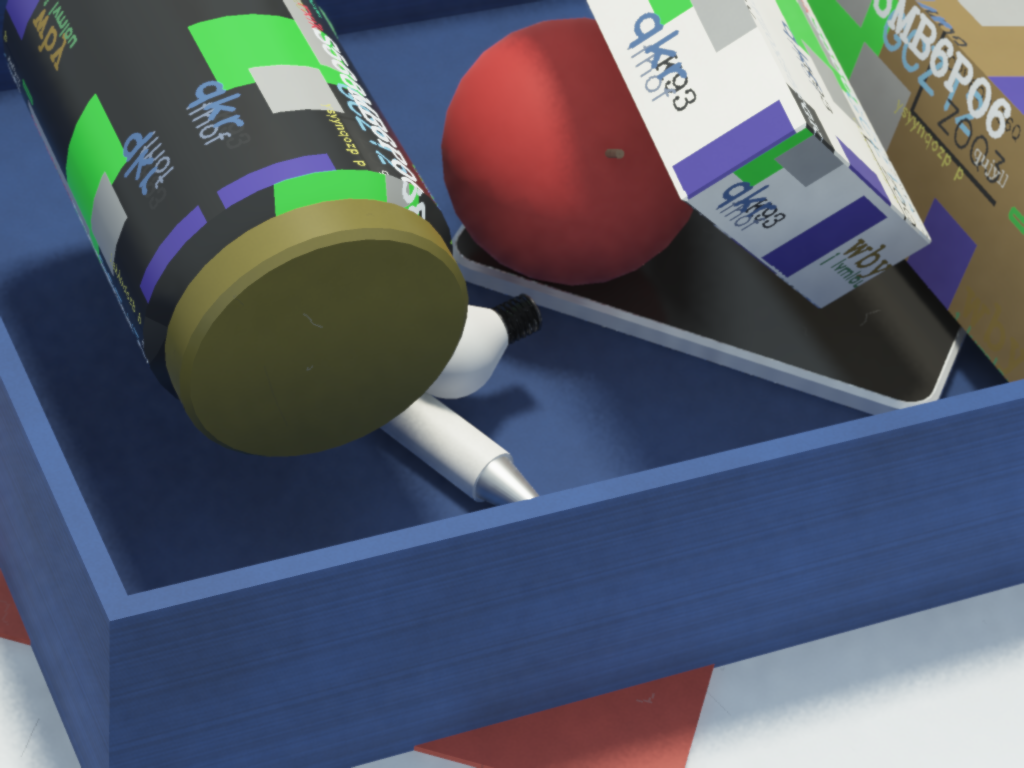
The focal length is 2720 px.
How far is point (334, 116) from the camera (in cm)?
67.9
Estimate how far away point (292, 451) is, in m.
0.697
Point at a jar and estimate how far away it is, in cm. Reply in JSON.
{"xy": [245, 211], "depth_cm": 65.6}
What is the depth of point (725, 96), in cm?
69.7
